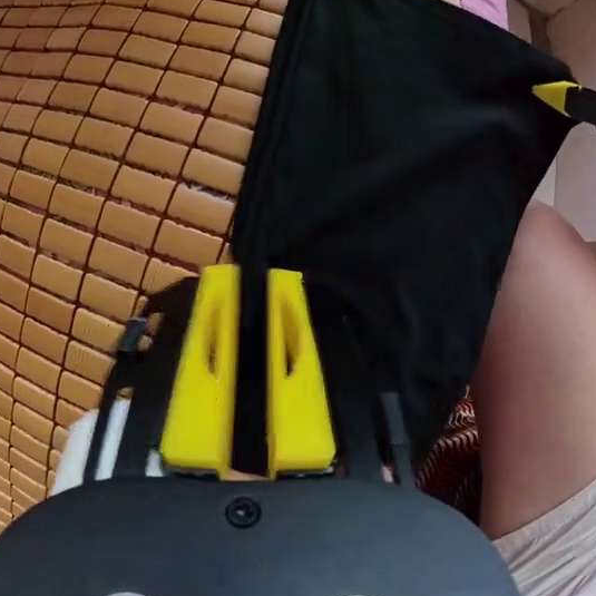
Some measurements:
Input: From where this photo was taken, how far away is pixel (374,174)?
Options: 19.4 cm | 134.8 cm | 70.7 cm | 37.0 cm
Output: 19.4 cm
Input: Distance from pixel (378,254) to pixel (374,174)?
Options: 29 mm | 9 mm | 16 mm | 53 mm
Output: 53 mm
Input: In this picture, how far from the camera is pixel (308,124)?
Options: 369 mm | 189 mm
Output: 189 mm
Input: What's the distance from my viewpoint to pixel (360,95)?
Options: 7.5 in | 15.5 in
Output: 7.5 in
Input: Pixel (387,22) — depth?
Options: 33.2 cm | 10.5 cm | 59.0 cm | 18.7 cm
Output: 18.7 cm
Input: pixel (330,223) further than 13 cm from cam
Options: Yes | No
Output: Yes
